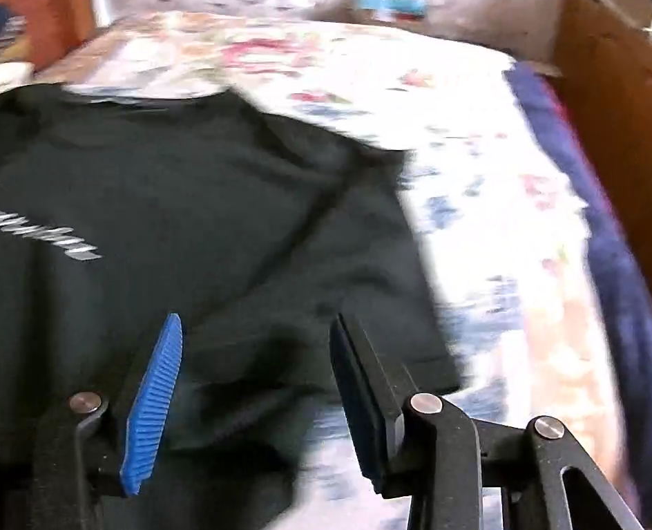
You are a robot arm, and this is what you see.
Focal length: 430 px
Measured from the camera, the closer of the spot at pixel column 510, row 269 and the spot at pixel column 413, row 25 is the spot at pixel column 510, row 269.
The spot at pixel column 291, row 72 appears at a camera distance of 0.87 m.
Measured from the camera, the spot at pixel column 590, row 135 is 1.44 m away.
